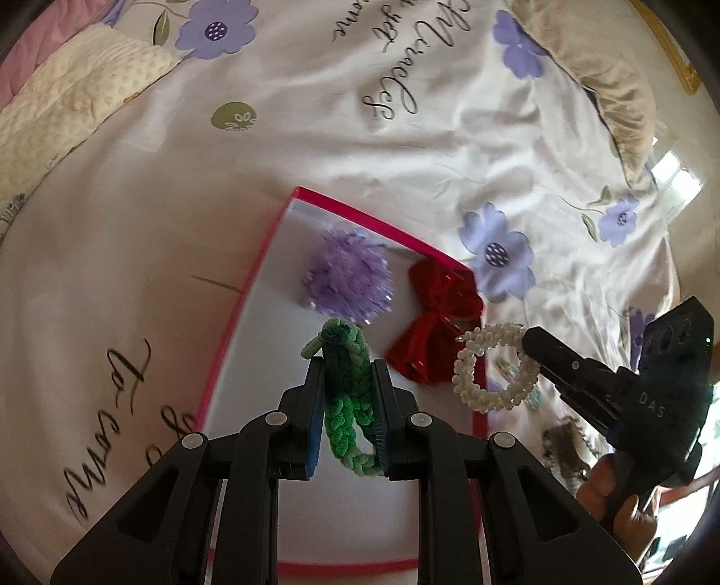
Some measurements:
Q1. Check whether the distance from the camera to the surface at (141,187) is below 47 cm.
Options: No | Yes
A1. Yes

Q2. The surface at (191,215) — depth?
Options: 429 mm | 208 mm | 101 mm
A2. 208 mm

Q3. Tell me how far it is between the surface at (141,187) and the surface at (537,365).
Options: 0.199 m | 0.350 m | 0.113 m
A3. 0.350 m

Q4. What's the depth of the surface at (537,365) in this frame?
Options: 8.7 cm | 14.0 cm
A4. 14.0 cm

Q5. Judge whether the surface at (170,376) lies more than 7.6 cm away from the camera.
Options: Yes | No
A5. Yes

